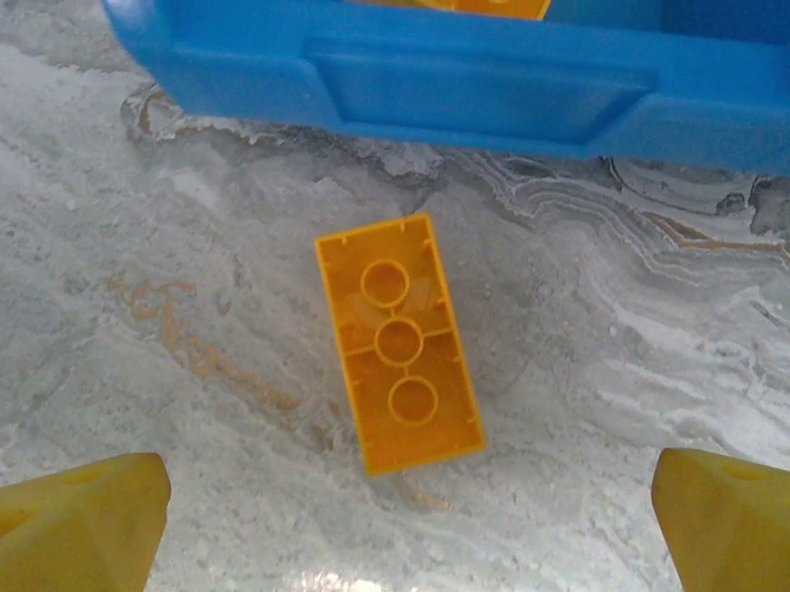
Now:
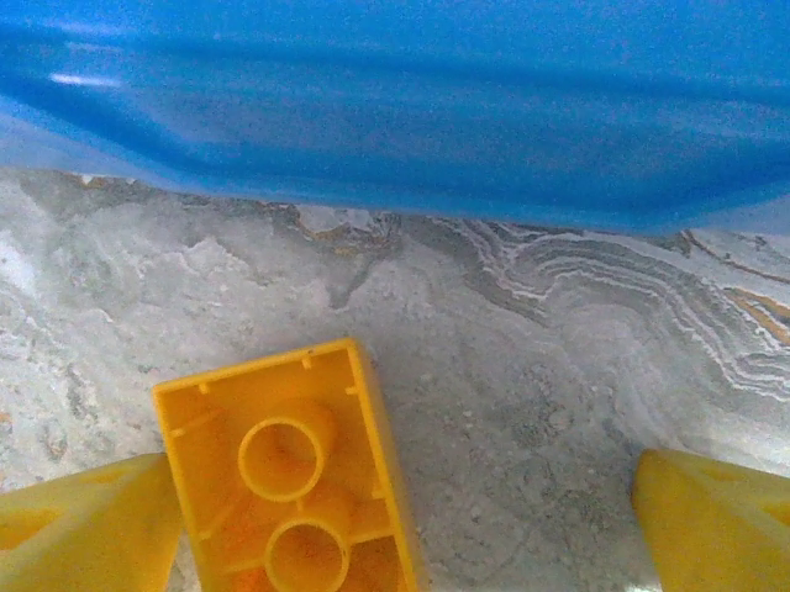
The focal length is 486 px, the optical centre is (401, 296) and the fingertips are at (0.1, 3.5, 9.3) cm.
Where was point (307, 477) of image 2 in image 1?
[399, 296]
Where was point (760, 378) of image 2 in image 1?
[667, 266]
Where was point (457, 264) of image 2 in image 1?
[480, 195]
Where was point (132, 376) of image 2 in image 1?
[275, 261]
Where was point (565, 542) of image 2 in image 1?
[550, 368]
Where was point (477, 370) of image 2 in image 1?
[493, 259]
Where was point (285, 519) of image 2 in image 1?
[385, 322]
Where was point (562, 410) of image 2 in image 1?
[546, 284]
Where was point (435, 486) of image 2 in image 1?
[466, 332]
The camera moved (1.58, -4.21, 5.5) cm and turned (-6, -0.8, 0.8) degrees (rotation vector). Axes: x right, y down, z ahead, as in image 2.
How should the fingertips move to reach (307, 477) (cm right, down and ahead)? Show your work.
In image 1: (399, 296)
Lens distortion: small
Corrected for the turn = (399, 296) rotated by (6, 0.8, -0.8) degrees = (405, 245)
Parallax in y = 245 - 477 = -232 px
Pixels from centre = 245 - 296 = -51 px
Depth = (focal length · move down - pixels from centre · move ahead) / parallax = (486 · (-4.21) - (-51) · 5.5) / (-232) = (-2046.06 - (-280.5)) / (-232) = -1765.56 / (-232) = 7.6 cm
Right of the camera = (x - centre x) · depth / focal length = (307 - 401) · 7.6 / 486 = -1.5 cm
Down from the camera = (y - centre y) · depth / focal length = (477 - 296) · 7.6 / 486 = 2.8 cm
Offset = (right, down, depth) - fingertips = (-1.5, 2.8, 7.6) - (0.1, 3.5, 9.3) = (-1.6, -0.7, -1.7) cm
Between the fingers? maybe
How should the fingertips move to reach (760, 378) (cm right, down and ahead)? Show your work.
In image 1: (667, 266)
Lens distortion: small
Corrected for the turn = (667, 266) rotated by (6, 0.8, -0.8) degrees = (678, 210)
Parallax in y = 210 - 378 = -168 px
Pixels from centre = 210 - 296 = -86 px
Depth = (focal length · move down - pixels from centre · move ahead) / parallax = (486 · (-4.21) - (-86) · 5.5) / (-168) = (-2046.06 - (-473)) / (-168) = -1573.06 / (-168) = 9.4 cm
Right of the camera ≈ 7.1 cm
Down from the camera ≈ 1.6 cm
Offset = (right, down, depth) - fingertips = (7.1, 1.6, 9.4) - (0.1, 3.5, 9.3) = (7.0, -1.9, 0.1) cm
Between the fingers? no
